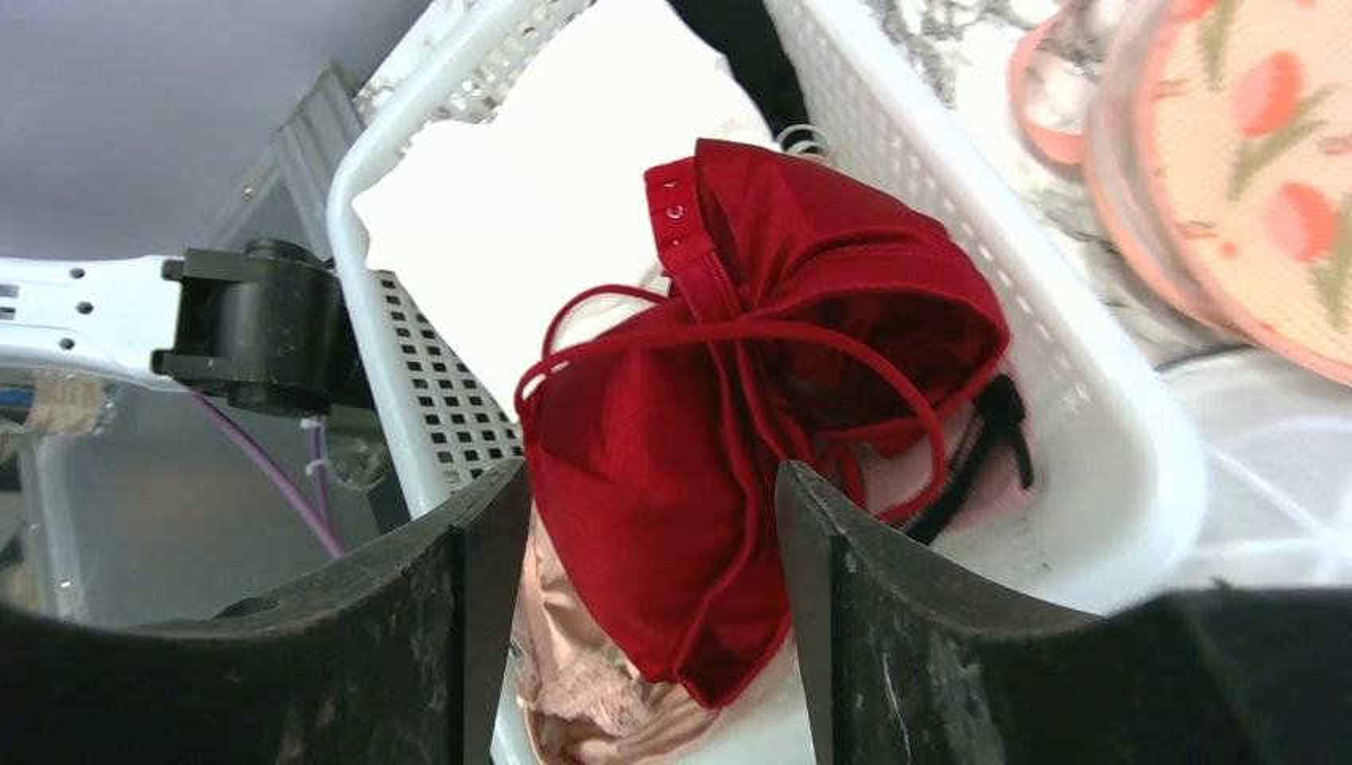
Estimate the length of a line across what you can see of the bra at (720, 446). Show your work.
Real size ≈ 17.2 cm
Edge pixels: (604, 632), (881, 191)
Size in pixels = √((881 - 604)² + (632 - 191)²) = 521 px
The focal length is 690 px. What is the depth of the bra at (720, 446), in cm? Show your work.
Distance = focal length · real size / size in pixels = 690 · 17.2 / 521 = 22.8 cm
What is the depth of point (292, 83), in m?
0.566
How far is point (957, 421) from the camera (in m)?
0.227
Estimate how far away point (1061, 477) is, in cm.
20.6
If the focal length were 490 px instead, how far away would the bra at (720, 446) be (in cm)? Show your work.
Distance = focal length · real size / size in pixels = 490 · 17.2 / 521 = 16.2 cm
